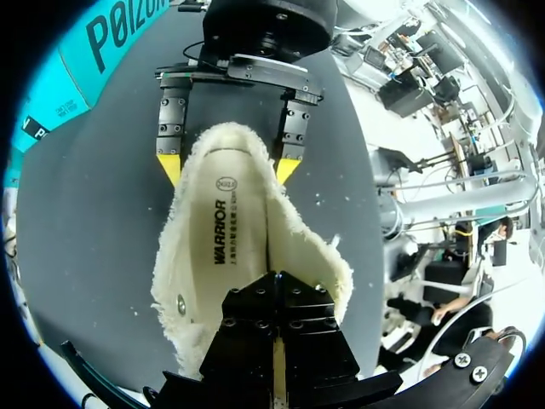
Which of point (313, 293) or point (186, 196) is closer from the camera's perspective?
point (313, 293)

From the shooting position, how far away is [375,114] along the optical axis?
151.0 cm

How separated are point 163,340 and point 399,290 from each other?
165.9cm

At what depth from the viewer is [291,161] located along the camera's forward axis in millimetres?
151

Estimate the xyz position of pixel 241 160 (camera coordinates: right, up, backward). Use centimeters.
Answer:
(-3.0, 4.1, -14.5)

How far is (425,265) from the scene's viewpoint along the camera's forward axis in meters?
1.39

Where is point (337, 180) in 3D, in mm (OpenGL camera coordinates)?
(75, 37, -215)

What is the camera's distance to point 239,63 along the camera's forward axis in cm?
9.2

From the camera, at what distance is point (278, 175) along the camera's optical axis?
0.15 meters

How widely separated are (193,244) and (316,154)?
0.17 metres

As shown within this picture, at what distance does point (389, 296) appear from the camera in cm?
112.1

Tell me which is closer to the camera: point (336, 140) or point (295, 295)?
point (295, 295)

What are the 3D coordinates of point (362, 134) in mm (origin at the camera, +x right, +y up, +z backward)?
(138, 122, -252)

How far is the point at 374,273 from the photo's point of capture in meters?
0.22

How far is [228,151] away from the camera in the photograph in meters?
0.14

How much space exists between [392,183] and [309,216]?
1005mm

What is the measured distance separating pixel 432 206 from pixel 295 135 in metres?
0.91

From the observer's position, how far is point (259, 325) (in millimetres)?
66

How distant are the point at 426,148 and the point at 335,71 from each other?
2.97m

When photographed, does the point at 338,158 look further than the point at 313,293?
Yes

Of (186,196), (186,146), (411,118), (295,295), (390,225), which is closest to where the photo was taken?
(295,295)

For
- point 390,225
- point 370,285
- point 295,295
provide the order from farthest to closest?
1. point 390,225
2. point 370,285
3. point 295,295

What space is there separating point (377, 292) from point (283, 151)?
9.55 inches
